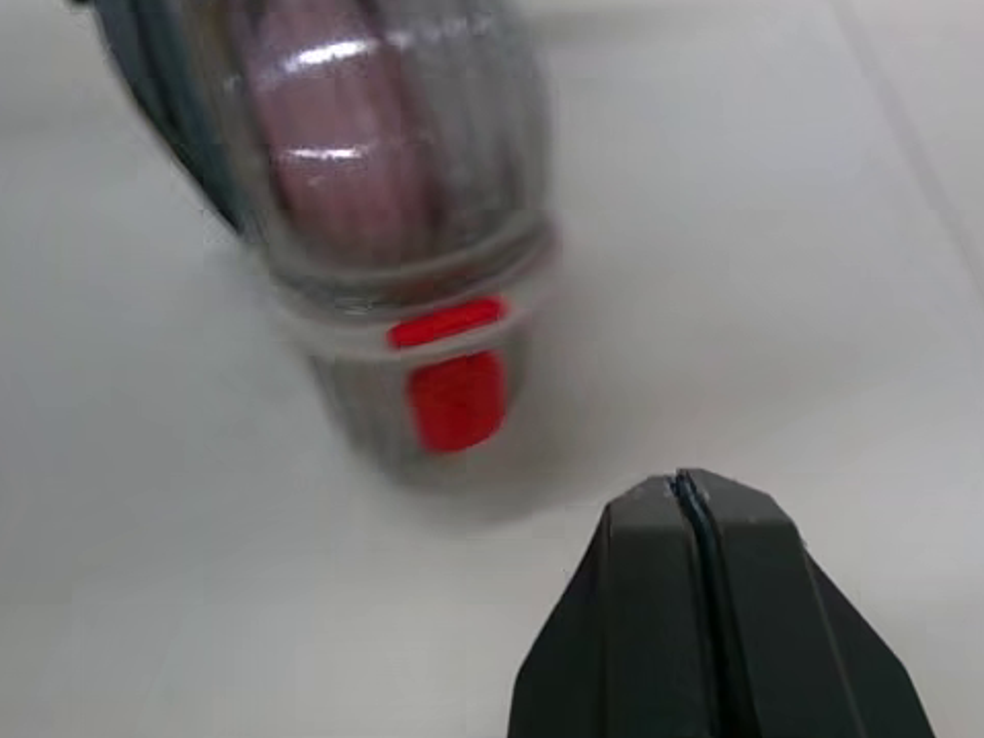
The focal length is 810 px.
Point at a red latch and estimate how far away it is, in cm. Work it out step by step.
Position in the image: (442, 371)
Opposite edges: (414, 417), (506, 388)
Span in pixels = √((506 − 414)² + (417 − 388)²) = 96 px
Actual span ≈ 1.7 cm
Distance = focal length × actual span ÷ span in pixels = 810 × 1.7 ÷ 96 = 14.3 cm
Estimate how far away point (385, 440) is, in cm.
18.3
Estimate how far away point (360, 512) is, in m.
0.17
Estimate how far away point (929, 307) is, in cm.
22.0
